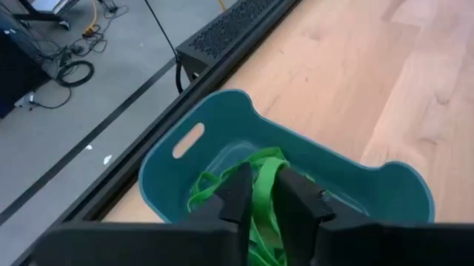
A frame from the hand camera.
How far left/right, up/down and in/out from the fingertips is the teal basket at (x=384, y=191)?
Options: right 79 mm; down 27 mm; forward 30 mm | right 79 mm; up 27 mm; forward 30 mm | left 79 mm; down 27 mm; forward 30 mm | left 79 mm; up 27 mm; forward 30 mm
right 79 mm; down 27 mm; forward 30 mm

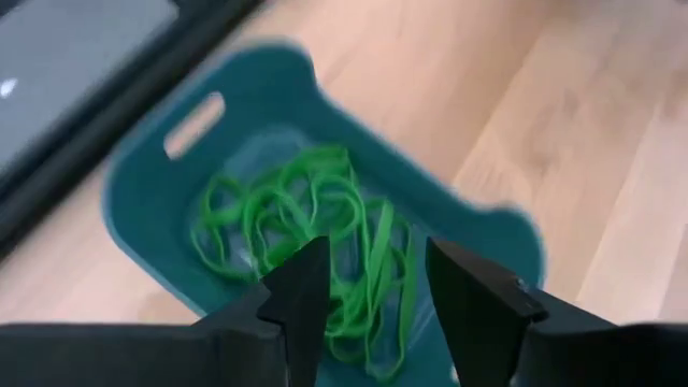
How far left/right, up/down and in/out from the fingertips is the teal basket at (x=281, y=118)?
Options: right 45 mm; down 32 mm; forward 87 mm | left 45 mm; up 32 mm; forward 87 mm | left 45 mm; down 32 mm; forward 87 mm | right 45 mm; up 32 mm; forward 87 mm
left 45 mm; up 32 mm; forward 87 mm

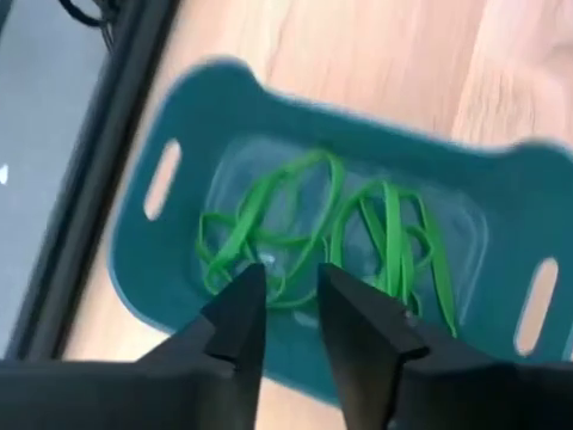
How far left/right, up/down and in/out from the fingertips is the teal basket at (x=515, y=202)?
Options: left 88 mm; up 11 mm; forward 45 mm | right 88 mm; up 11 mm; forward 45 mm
right 88 mm; up 11 mm; forward 45 mm

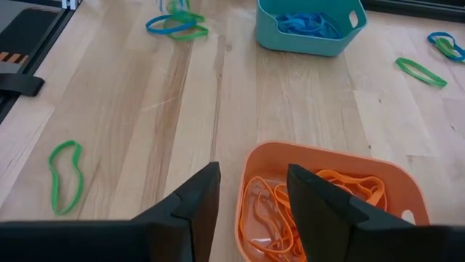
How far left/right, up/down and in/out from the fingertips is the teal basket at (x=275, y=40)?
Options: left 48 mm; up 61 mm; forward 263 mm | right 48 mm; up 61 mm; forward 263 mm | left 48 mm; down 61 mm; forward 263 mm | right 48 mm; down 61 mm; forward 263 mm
right 48 mm; up 61 mm; forward 263 mm

